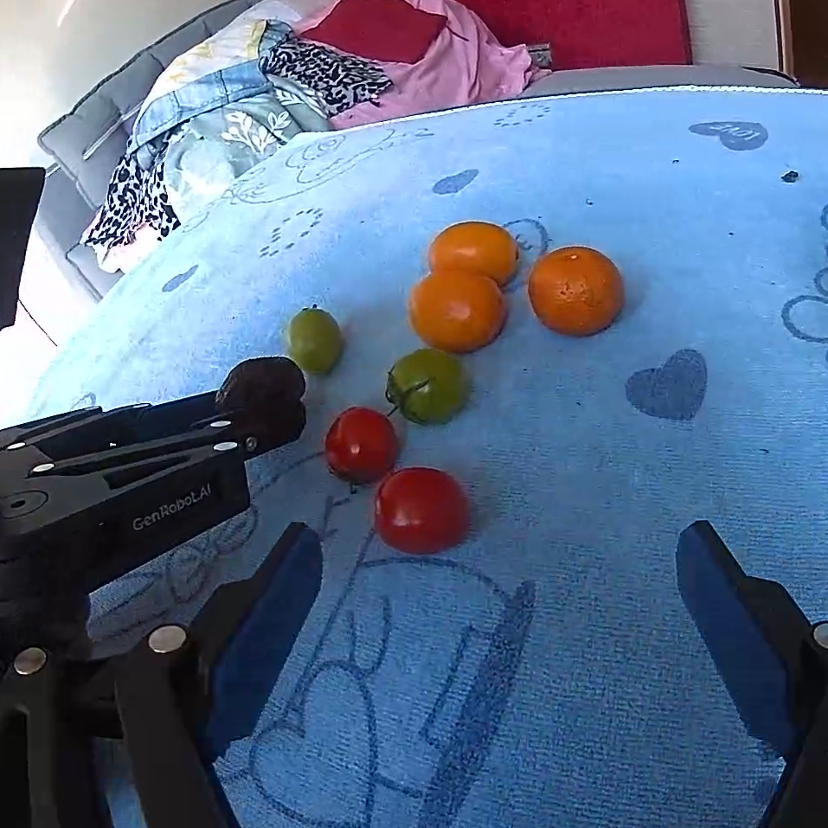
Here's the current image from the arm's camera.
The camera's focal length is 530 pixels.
**If a zoomed-in crop is centered on the green fruit at x=430, y=387 and I want it on the orange fruit at x=574, y=285 instead, which way do I slide the crop, right or left?**
right

**Listing the red tomato at x=420, y=503 and the orange fruit at x=574, y=285 by position from left to right, someone accidentally reversed the order. Which ended up last, the red tomato at x=420, y=503 or the orange fruit at x=574, y=285?**
the red tomato

